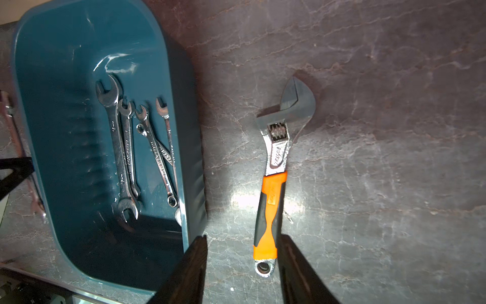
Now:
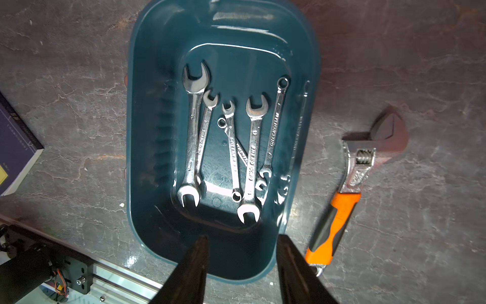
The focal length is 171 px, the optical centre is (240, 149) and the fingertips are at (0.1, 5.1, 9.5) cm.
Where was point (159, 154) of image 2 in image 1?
[88, 174]
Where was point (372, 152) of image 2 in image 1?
[284, 124]
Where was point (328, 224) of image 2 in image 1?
[263, 213]
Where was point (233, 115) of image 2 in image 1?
[147, 119]
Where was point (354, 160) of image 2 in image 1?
[269, 137]
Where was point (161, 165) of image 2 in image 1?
[92, 185]
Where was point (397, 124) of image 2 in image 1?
[299, 86]
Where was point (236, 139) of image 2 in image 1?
[158, 142]
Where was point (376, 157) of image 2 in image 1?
[289, 129]
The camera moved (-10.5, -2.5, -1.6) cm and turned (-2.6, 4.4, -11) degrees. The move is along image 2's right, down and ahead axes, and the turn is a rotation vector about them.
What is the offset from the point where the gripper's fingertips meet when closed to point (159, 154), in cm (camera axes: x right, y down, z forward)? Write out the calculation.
Match in image 1: (88, 174)
Lens distortion: small
Without the rotation = (88, 174) rotated by (2.6, -4.4, 11) degrees = (62, 135)
Shift in x = 62 - 159 = -97 px
Pixels from centre = 62 - 240 = -178 px
Depth = (focal length * move right - pixels from centre * move ahead) / shift = (171 * (-10.5) - (-178) * (-1.6)) / (-97) = (-1795.5 - 284.8) / (-97) = -2080.3 / (-97) = 21.4 cm
Right of the camera = (x - centre x) * depth / focal length = (159 - 240) * 21.4 / 171 = -10.1 cm
Down from the camera = (y - centre y) * depth / focal length = (154 - 149) * 21.4 / 171 = 0.6 cm
From the fingertips = (right, down, depth) - fingertips = (-10.1, 0.6, 21.4) - (0.1, 5.1, 9.5) = (-10.2, -4.5, 11.9) cm
Between the fingers? no
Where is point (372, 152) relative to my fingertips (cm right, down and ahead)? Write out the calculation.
Match in image 1: (284, 124)
Lens distortion: small
Without the rotation = (284, 124) rotated by (2.6, -4.4, 11) degrees = (275, 124)
Shift in x = 275 - 372 = -97 px
Pixels from centre = 275 - 240 = 35 px
Depth = (focal length * move right - pixels from centre * move ahead) / shift = (171 * (-10.5) - 35 * (-1.6)) / (-97) = (-1795.5 - (-56)) / (-97) = -1739.5 / (-97) = 17.9 cm
Right of the camera = (x - centre x) * depth / focal length = (372 - 240) * 17.9 / 171 = 13.8 cm
Down from the camera = (y - centre y) * depth / focal length = (152 - 149) * 17.9 / 171 = 0.3 cm
From the fingertips = (right, down, depth) - fingertips = (13.8, 0.3, 17.9) - (0.1, 5.1, 9.5) = (13.7, -4.8, 8.4) cm
Between the fingers? no
